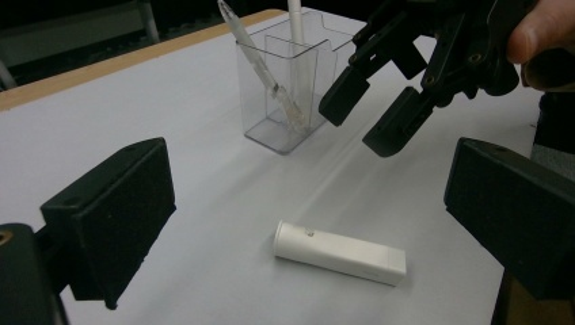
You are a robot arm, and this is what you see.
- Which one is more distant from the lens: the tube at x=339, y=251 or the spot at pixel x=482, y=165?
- the tube at x=339, y=251
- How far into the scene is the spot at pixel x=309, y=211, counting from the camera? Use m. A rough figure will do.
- 0.25 meters
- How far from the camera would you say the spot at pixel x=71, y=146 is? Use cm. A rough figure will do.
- 30 centimeters
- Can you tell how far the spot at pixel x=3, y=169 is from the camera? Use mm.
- 272 millimeters
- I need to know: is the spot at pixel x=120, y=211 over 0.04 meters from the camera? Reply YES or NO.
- YES
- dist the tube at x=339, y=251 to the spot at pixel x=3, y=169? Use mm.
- 313 millimeters
